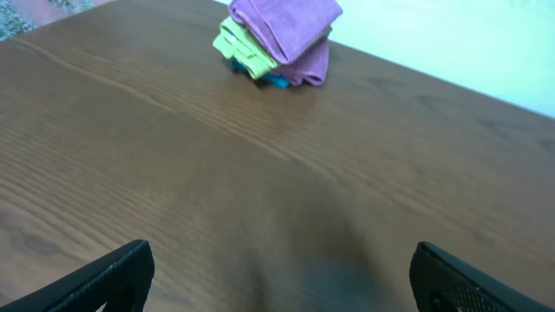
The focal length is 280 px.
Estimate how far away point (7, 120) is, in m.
0.312
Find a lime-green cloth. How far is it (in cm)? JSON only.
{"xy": [238, 48], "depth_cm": 38.3}
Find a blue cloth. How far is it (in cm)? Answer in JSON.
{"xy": [277, 81], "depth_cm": 42.9}
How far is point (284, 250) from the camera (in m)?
0.263
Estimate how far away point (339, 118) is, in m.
0.409
